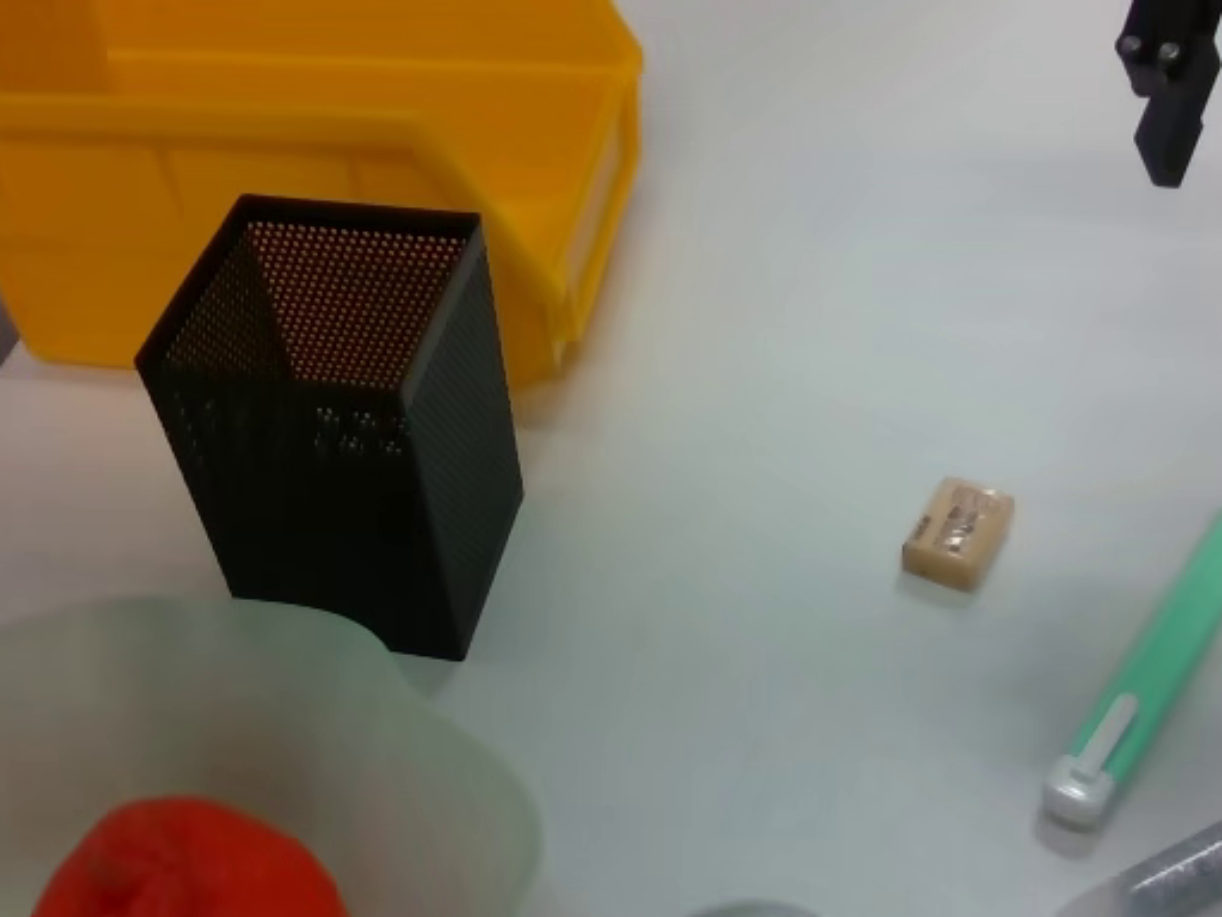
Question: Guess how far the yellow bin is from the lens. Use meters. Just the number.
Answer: 0.432

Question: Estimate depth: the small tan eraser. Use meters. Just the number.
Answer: 0.425

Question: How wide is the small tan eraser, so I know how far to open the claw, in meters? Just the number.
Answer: 0.024

